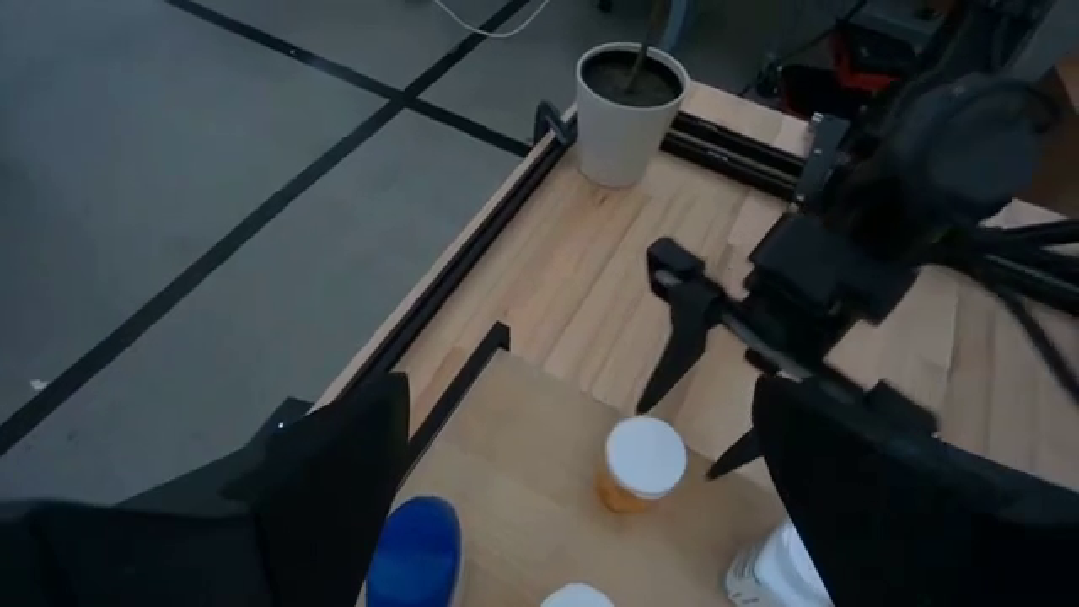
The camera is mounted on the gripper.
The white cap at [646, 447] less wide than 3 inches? yes
